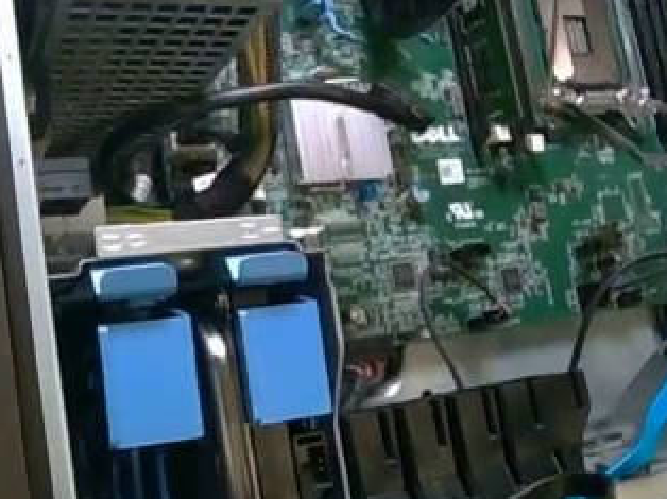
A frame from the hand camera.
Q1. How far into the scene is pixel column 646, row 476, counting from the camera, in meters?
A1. 0.31 meters from the camera.

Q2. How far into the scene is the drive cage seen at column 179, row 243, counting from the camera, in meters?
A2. 0.18 meters from the camera.

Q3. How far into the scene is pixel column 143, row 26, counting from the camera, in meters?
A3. 0.20 meters from the camera.

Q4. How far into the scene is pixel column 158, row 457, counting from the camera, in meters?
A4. 0.20 meters from the camera.

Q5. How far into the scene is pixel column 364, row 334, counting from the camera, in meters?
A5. 0.35 meters from the camera.

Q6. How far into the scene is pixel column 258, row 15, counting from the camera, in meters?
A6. 0.20 meters from the camera.

